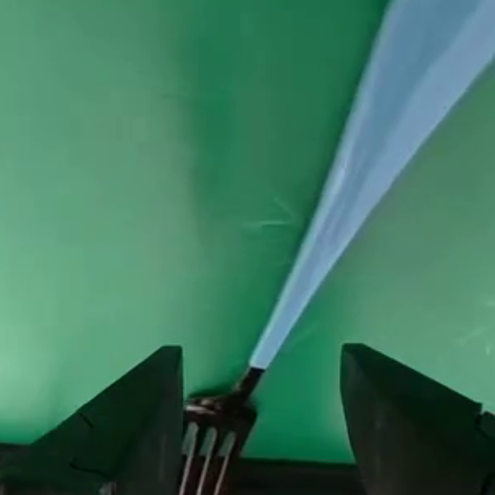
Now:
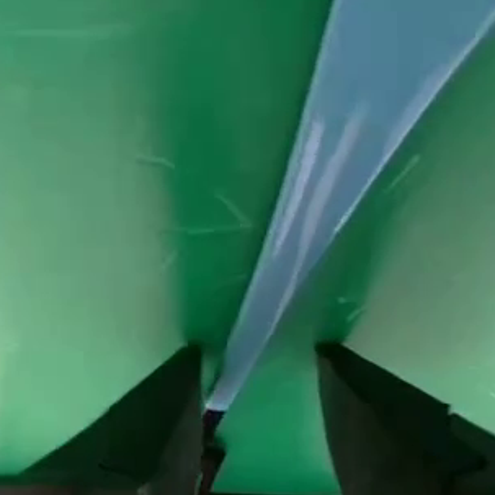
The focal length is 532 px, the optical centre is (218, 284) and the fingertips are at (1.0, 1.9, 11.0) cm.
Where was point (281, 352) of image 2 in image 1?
[312, 322]
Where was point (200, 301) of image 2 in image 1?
[244, 282]
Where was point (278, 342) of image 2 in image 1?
[311, 312]
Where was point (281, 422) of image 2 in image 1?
[305, 390]
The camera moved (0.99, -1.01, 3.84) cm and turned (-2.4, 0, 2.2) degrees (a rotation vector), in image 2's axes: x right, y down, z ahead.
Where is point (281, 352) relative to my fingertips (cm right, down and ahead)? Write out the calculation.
Same point in image 1: (312, 322)
Lens distortion: small
Without the rotation = (312, 322) rotated by (2.4, 0, -2.2) degrees = (313, 296)
Parallax in y = 296 - 352 = -56 px
Pixels from centre = 296 - 284 = 12 px
Depth = (focal length * move down - pixels from centre * move ahead) / parallax = (532 * (-1.01) - 12 * 3.84) / (-56) = (-537.32 - 46.08) / (-56) = -583.4 / (-56) = 10.4 cm
Right of the camera = (x - centre x) * depth / focal length = (281 - 218) * 10.4 / 532 = 1.2 cm
Down from the camera = (y - centre y) * depth / focal length = (352 - 284) * 10.4 / 532 = 1.3 cm
Offset = (right, down, depth) - fingertips = (1.2, 1.3, 10.4) - (1.0, 1.9, 11.0) = (0.2, -0.6, -0.6) cm
Between the fingers? yes
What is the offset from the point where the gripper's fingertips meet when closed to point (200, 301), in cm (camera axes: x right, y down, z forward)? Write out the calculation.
Same point in image 1: (244, 282)
Lens distortion: small
Without the rotation = (244, 282) rotated by (2.4, 0, -2.2) degrees = (244, 259)
Parallax in x = 244 - 200 = 44 px
Pixels from centre = 244 - 218 = 26 px
Depth = (focal length * move right - pixels from centre * move ahead) / parallax = (532 * 0.99 - 26 * 3.84) / 44 = (526.68 - 99.84) / 44 = 426.84 / 44 = 9.7 cm
Right of the camera = (x - centre x) * depth / focal length = (200 - 218) * 9.7 / 532 = -0.3 cm
Down from the camera = (y - centre y) * depth / focal length = (301 - 284) * 9.7 / 532 = 0.3 cm
Offset = (right, down, depth) - fingertips = (-0.3, 0.3, 9.7) - (1.0, 1.9, 11.0) = (-1.3, -1.6, -1.3) cm
Between the fingers? no
